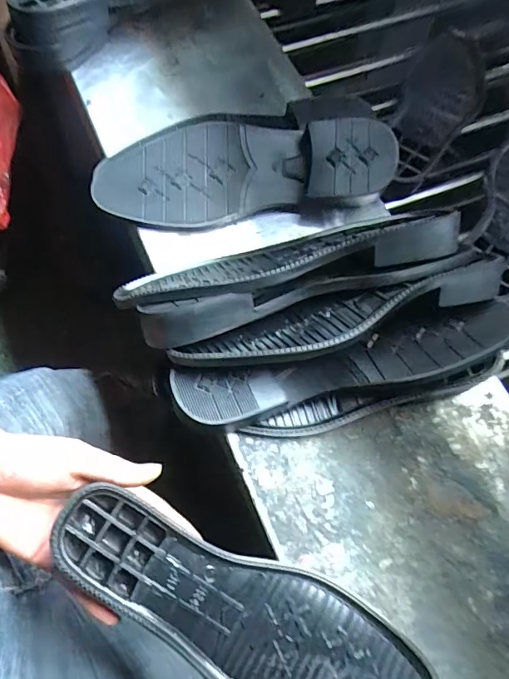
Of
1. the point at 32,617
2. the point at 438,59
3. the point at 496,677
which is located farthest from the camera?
the point at 438,59

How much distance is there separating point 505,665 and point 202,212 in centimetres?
42.3

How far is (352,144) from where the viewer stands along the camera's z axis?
17.95 inches

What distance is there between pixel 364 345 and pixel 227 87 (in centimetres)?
33.1

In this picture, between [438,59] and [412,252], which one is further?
[438,59]

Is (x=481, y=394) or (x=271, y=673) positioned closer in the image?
(x=271, y=673)

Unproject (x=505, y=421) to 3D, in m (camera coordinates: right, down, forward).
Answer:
(0.203, 0.070, 0.413)

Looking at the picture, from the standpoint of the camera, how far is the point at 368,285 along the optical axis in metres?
0.369

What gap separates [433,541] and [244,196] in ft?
1.083

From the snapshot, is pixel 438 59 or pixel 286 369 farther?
pixel 438 59

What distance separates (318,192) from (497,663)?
391mm

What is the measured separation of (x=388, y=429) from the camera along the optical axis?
39.1 cm

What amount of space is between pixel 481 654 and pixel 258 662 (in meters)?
0.154

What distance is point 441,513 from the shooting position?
36.9 centimetres

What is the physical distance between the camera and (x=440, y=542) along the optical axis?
1.182ft

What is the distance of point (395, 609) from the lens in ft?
1.102

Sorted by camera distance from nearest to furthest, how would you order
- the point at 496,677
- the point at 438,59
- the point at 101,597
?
the point at 101,597
the point at 496,677
the point at 438,59

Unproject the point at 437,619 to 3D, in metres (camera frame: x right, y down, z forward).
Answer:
(0.127, 0.199, 0.338)

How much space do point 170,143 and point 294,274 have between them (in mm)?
202

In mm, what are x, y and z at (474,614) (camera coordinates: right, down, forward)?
(153, 196, 341)

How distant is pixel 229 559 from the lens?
0.323 metres

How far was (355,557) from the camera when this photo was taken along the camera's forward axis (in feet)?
1.134

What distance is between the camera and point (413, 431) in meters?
0.393
